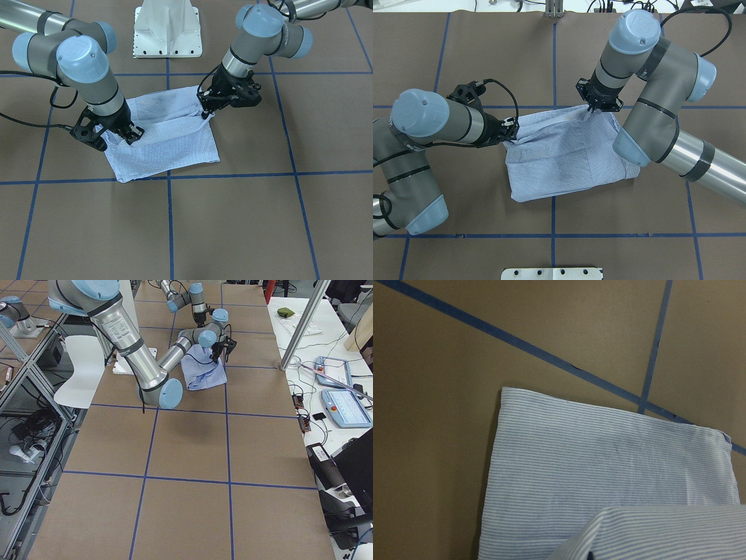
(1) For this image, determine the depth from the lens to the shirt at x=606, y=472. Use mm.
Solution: around 287 mm
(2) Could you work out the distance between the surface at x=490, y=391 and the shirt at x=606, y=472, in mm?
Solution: around 145 mm
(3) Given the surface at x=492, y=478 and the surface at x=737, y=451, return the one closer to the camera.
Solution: the surface at x=492, y=478
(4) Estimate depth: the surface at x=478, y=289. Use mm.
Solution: around 255 mm
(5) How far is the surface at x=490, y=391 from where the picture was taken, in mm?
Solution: around 253 mm
